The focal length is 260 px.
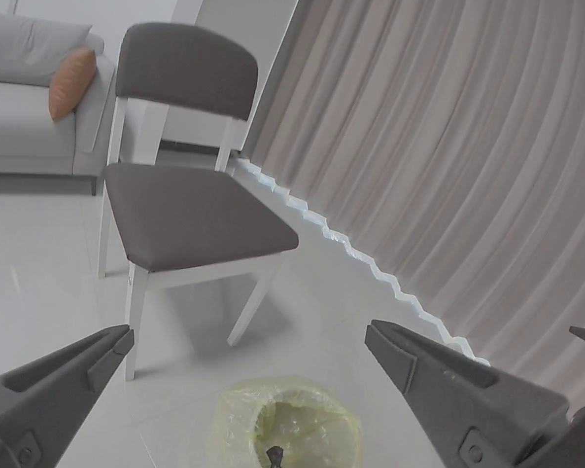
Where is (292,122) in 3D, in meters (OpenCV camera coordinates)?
(0.017, -0.905, 1.972)

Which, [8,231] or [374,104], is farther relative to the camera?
[374,104]

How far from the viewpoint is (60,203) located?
833 mm

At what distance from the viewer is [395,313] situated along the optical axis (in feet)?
4.407

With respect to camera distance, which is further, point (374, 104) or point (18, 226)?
point (374, 104)

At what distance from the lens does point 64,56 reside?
0.777m

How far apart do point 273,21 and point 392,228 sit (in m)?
1.902

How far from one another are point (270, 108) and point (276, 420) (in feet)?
7.270

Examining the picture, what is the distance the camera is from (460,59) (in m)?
1.150

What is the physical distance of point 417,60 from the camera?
1.295 metres

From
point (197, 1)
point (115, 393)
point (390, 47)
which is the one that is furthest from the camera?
point (390, 47)

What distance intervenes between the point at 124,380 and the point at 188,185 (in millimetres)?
530

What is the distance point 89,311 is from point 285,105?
6.624 feet

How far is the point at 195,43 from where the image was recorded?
18.77 inches

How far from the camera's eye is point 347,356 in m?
0.955

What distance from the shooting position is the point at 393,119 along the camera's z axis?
1467 mm

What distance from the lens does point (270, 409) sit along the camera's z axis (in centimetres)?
44.9

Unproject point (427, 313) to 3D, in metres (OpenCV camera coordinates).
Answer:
(0.801, 0.474, 1.449)

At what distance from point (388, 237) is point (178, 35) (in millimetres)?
1545

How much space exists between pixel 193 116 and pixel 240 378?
1.855m

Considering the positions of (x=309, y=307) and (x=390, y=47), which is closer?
(x=309, y=307)

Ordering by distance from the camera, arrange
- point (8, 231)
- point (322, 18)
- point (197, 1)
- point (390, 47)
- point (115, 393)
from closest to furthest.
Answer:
point (115, 393) → point (8, 231) → point (197, 1) → point (390, 47) → point (322, 18)

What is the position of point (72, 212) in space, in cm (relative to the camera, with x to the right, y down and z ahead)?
(-93.2, -6.7, 84.0)
